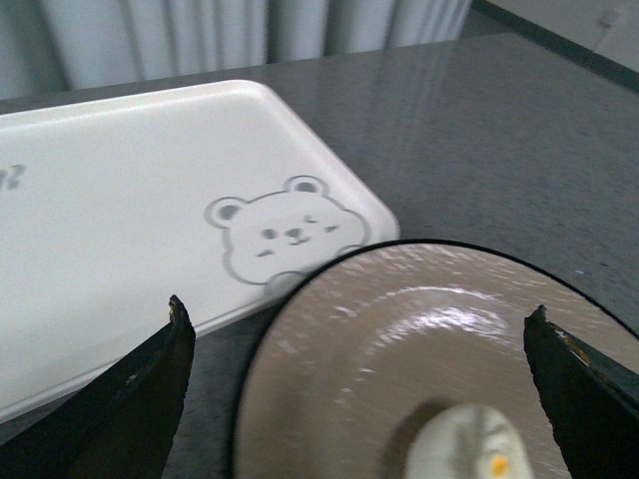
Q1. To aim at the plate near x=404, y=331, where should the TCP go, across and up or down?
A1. Right: 1.5 inches, down: 3.2 inches

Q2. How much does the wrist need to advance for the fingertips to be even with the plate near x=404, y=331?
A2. About 3.4 inches

